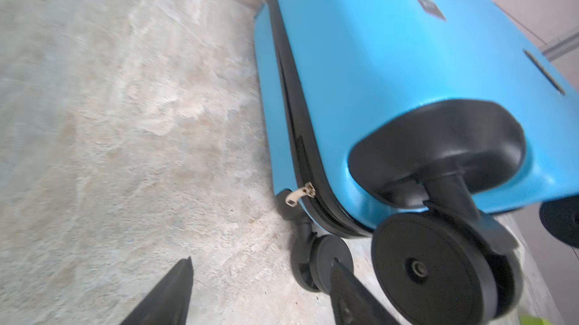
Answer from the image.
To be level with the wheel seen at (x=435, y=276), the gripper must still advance 10 mm.
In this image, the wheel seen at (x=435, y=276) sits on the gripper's right.
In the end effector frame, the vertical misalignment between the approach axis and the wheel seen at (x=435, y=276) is 22 mm down.
